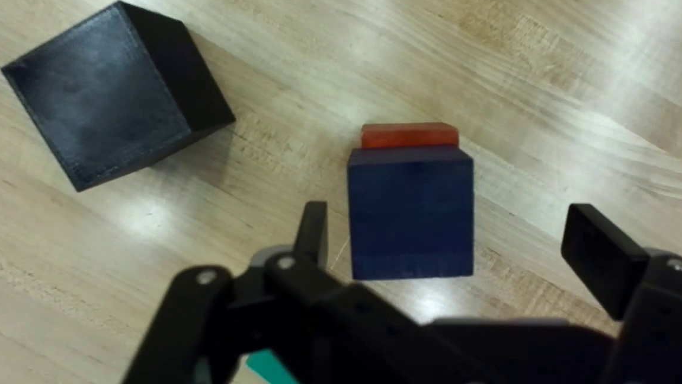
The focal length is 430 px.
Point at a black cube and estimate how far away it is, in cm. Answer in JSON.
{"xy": [115, 88], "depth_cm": 20.7}
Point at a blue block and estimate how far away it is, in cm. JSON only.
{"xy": [410, 183], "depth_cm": 18.9}
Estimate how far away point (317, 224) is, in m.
0.14
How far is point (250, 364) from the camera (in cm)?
29.5
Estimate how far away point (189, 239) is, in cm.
29.6
